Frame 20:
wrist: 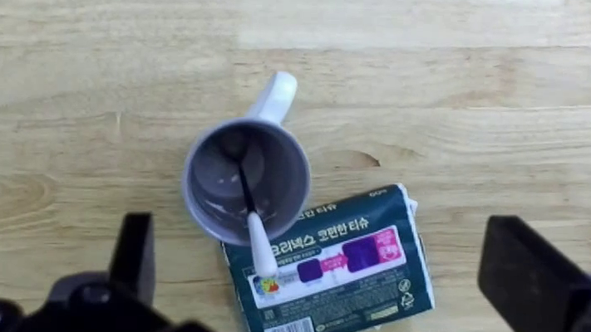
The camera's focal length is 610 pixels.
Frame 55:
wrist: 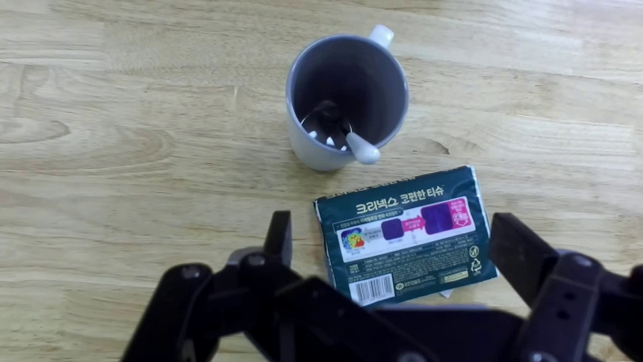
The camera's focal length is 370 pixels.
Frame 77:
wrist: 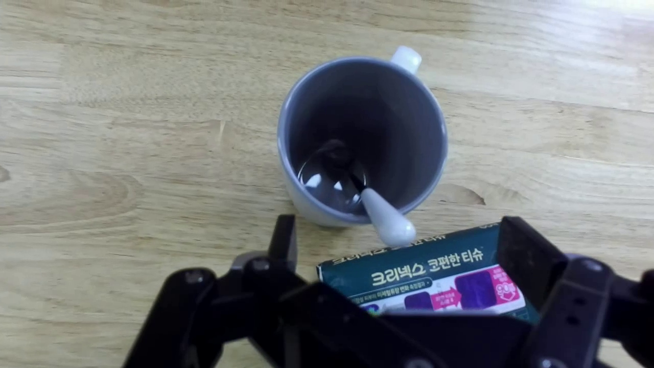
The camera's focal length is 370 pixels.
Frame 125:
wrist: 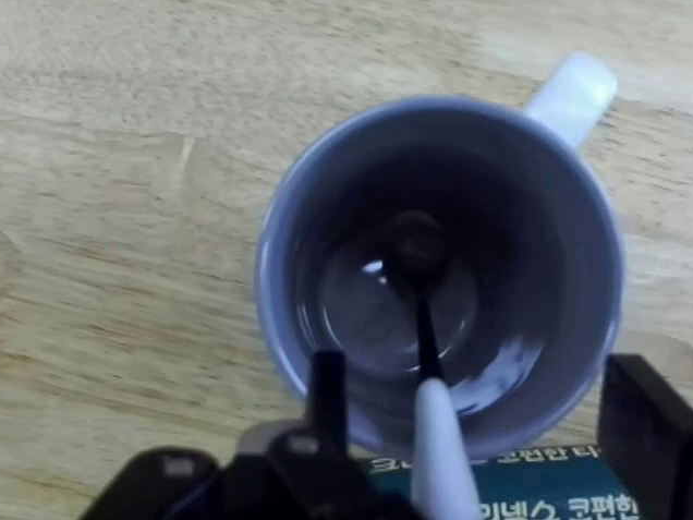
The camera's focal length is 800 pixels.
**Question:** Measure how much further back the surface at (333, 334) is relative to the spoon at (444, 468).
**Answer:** Around 14.4 cm

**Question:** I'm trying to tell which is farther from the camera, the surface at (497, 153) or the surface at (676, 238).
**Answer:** The surface at (676, 238)

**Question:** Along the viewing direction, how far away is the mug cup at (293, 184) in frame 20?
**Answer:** Around 42.5 cm

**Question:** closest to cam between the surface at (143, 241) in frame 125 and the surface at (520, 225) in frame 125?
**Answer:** The surface at (520, 225) in frame 125

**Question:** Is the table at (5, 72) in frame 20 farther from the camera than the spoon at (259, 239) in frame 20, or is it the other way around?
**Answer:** The table

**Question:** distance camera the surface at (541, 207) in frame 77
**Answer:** Around 32.3 cm

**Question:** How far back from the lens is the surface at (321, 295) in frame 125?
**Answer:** Around 29.2 cm

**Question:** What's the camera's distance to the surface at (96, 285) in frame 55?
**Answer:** Around 33.2 cm

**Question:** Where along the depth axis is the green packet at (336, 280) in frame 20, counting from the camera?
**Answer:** Around 51.3 cm

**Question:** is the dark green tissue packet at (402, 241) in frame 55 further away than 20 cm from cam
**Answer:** Yes

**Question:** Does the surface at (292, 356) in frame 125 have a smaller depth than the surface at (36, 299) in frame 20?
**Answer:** Yes

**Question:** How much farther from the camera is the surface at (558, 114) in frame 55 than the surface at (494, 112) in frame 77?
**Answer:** 7.2 cm

